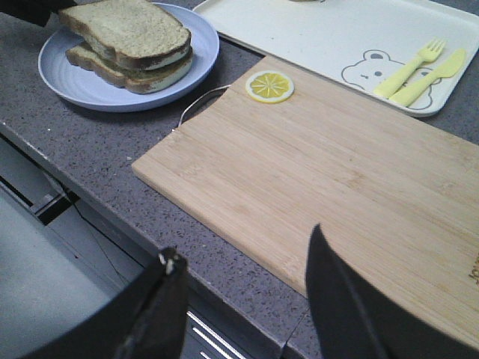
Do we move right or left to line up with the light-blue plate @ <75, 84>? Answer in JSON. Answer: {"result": "left"}
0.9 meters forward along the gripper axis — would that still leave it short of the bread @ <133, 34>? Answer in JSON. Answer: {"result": false}
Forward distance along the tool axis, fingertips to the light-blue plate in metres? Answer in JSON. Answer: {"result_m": 0.376}
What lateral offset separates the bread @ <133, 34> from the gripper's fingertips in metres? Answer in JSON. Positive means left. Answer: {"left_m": 0.129}
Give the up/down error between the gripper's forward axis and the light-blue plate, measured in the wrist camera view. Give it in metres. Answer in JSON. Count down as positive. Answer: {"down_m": -0.009}
